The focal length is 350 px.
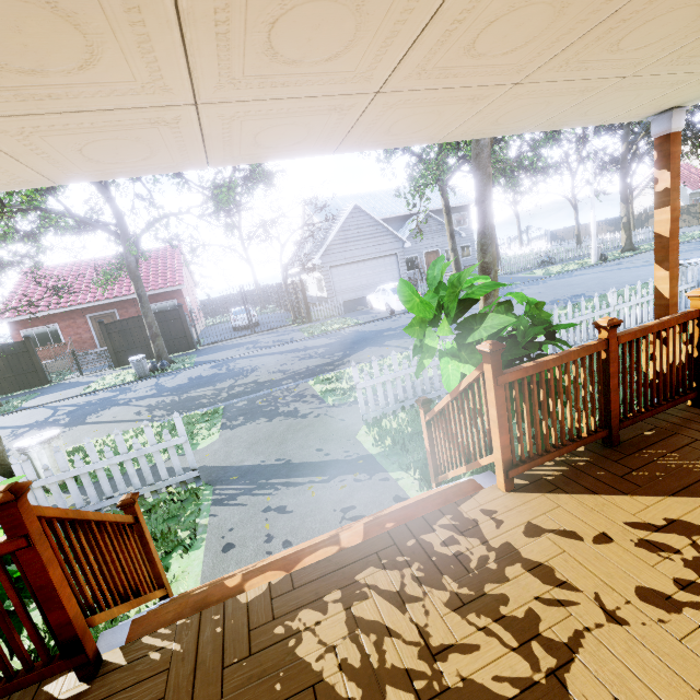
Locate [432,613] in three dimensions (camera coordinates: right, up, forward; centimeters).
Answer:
(45, -142, 189)

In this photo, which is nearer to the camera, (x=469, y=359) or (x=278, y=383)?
(x=469, y=359)

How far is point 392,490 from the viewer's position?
4191mm

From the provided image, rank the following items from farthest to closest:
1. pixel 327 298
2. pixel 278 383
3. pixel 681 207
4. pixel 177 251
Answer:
pixel 681 207 → pixel 177 251 → pixel 327 298 → pixel 278 383

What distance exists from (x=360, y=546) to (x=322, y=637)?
62 centimetres

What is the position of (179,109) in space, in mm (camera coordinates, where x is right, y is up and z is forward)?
(-865, 1220, 1779)

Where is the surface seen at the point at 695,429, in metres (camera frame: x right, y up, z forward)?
(2.91, -0.67, 2.95)

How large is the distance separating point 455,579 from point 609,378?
1.98 meters

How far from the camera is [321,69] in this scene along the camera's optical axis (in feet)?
5.50

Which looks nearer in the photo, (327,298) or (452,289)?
(452,289)

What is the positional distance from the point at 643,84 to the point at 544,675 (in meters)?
4.05

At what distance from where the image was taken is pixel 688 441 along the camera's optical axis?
2820 millimetres

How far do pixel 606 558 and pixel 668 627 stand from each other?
1.29 feet

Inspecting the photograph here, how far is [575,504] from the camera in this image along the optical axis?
2418 mm

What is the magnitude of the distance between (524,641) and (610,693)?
1.10 ft

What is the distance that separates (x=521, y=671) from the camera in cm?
157

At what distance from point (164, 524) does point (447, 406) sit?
3866mm

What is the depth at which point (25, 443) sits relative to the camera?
6051 mm

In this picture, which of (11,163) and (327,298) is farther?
(327,298)

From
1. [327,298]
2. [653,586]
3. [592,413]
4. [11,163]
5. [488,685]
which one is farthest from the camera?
[327,298]

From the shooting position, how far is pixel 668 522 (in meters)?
2.14

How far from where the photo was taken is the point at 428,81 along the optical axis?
6.61 feet

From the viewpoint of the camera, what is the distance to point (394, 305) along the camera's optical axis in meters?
18.0
